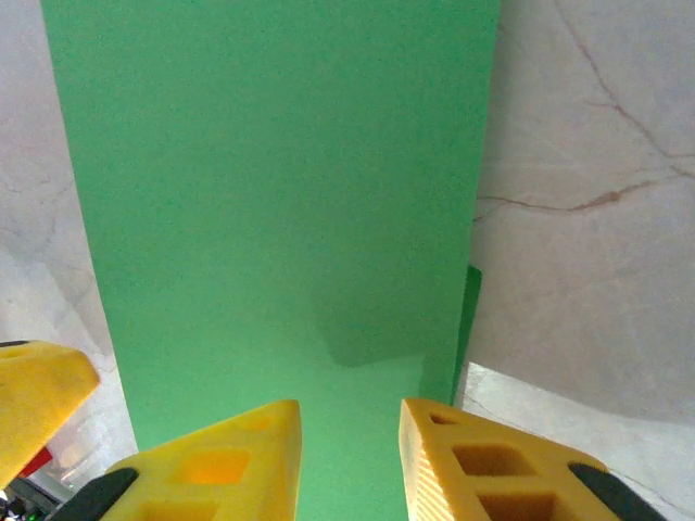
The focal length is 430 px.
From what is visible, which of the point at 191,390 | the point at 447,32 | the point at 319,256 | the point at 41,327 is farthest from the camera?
the point at 41,327

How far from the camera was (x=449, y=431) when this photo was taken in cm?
7.3

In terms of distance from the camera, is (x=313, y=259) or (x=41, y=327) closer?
(x=313, y=259)

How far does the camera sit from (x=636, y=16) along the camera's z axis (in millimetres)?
63

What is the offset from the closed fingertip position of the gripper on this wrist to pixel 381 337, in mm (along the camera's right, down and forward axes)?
(8, -18, 6)

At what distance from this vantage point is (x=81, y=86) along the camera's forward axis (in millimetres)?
100

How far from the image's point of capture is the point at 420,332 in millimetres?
95

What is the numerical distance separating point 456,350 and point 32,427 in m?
0.158

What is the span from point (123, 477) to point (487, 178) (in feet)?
0.262

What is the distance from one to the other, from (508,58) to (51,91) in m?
0.146

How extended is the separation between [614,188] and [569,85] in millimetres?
19

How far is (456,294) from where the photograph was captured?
0.293ft

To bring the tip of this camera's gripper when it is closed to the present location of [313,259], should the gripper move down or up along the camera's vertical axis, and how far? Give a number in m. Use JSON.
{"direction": "up", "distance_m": 0.036}

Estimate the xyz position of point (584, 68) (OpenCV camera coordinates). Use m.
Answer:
(0.039, -0.031, 0.069)

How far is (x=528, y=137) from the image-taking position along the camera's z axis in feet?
0.252

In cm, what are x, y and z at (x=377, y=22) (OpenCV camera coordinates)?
(0.6, -4.3, 7.6)

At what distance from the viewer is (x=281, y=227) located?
0.318 feet

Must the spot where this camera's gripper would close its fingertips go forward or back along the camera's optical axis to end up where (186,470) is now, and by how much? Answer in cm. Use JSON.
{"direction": "back", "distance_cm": 2.5}

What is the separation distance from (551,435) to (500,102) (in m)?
0.076

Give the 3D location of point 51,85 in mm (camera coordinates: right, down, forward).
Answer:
(-97, -59, 141)

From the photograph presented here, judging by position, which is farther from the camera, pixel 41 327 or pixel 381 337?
pixel 41 327

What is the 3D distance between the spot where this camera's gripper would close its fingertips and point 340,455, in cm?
3.0

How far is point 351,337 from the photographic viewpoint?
101 millimetres

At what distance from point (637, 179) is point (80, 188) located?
12.5 centimetres

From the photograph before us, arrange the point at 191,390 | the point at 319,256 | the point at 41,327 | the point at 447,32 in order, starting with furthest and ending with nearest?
the point at 41,327 → the point at 191,390 → the point at 319,256 → the point at 447,32

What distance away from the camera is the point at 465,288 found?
94 millimetres
